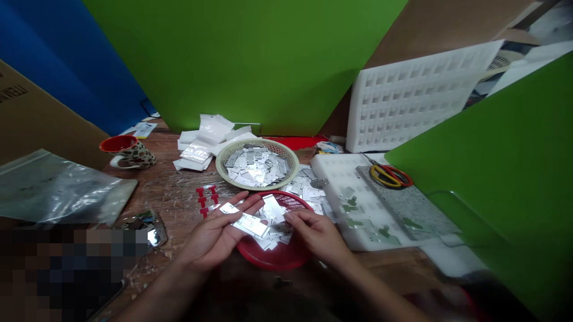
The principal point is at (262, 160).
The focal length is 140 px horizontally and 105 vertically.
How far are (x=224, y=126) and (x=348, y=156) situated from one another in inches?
18.13

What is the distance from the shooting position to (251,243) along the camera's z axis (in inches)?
12.61

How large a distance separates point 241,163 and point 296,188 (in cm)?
19.5

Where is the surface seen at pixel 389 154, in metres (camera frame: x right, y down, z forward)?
(0.422, -0.026, 0.468)

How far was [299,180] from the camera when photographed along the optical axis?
1.492 ft

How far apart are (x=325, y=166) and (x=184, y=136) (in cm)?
49.8

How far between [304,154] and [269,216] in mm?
338

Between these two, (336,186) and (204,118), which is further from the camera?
(204,118)

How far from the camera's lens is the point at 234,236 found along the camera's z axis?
233 millimetres

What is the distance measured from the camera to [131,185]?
389 mm

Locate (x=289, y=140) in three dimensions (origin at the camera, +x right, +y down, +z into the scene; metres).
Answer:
(0.115, -0.114, 0.615)

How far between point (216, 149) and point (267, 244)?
1.255 ft

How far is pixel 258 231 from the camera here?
0.24m

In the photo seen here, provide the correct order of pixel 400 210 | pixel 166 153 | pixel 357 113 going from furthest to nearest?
1. pixel 166 153
2. pixel 357 113
3. pixel 400 210

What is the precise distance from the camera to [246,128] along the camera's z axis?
0.55 m

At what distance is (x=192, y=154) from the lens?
0.46 metres

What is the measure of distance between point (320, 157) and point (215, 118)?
0.40 metres

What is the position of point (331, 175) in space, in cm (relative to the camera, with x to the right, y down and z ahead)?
(20.9, 6.3, 42.6)

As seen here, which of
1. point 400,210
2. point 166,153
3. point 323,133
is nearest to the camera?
point 400,210

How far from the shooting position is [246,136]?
0.53m

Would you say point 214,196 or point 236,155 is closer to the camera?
point 214,196

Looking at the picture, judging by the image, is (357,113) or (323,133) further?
(323,133)

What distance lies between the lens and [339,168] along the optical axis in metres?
0.45
